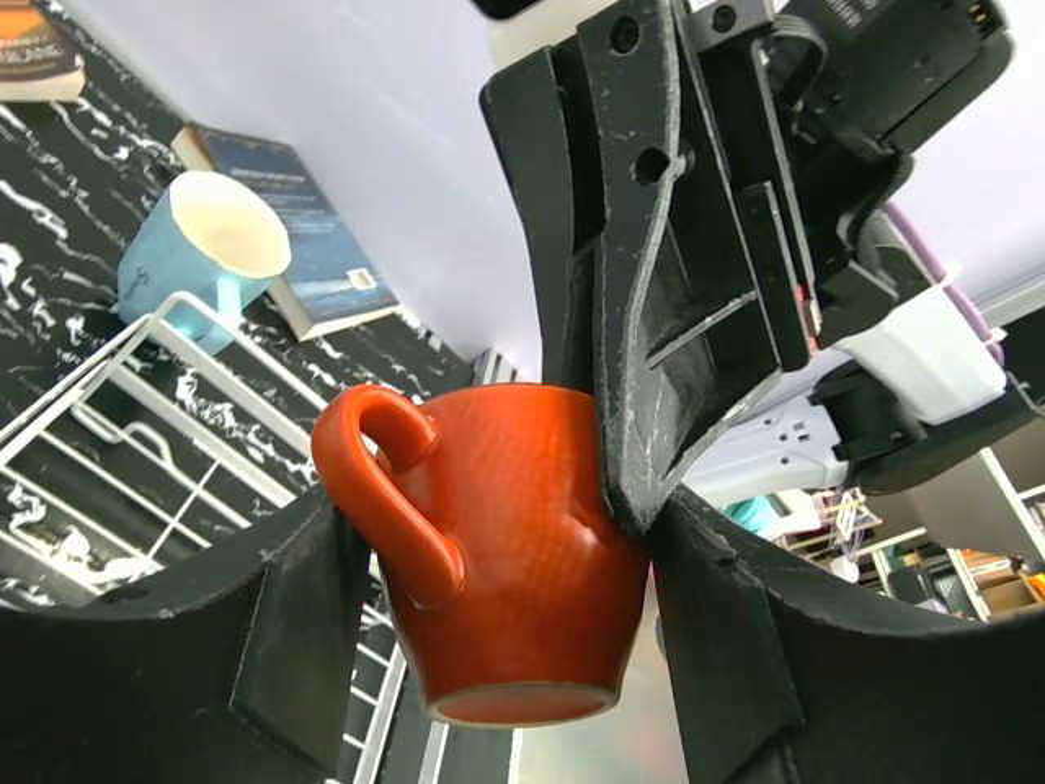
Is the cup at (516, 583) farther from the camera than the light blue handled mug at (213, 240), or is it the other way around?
light blue handled mug
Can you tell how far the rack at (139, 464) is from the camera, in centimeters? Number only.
40.5
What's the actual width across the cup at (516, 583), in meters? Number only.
0.042
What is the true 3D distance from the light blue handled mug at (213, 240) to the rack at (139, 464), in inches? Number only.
5.9
